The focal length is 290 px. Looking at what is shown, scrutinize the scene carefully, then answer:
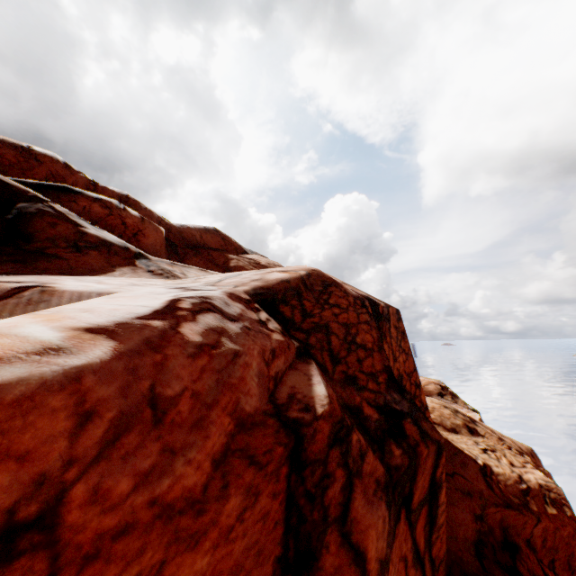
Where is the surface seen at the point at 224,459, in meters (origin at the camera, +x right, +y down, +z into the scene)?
(-0.79, 2.13, 3.58)

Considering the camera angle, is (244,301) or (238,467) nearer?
(238,467)

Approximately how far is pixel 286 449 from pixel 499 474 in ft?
37.4

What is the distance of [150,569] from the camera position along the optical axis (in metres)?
2.61

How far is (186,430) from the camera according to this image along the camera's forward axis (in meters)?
3.12

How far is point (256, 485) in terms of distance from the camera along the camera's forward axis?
11.5 ft

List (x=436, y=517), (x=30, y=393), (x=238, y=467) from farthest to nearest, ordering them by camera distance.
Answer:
(x=436, y=517), (x=238, y=467), (x=30, y=393)

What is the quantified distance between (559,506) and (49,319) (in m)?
15.8

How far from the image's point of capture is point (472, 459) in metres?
11.1

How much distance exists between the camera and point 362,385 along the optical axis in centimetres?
623

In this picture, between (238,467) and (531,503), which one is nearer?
(238,467)

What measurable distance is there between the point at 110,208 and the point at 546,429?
276 feet

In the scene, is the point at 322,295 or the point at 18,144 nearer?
the point at 322,295

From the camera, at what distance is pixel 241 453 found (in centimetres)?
373

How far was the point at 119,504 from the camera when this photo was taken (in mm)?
2426

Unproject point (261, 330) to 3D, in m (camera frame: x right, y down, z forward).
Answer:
(-0.50, 0.80, 5.41)

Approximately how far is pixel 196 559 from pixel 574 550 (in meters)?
13.2

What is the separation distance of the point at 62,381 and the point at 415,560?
709cm

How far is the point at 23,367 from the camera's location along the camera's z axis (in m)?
2.16

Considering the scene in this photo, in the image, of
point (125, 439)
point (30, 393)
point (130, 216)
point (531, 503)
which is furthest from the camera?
point (130, 216)

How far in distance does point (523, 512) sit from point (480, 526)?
72.4 inches

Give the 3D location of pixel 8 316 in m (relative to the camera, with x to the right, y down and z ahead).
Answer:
(-5.14, 0.52, 5.30)

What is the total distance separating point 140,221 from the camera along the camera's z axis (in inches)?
609
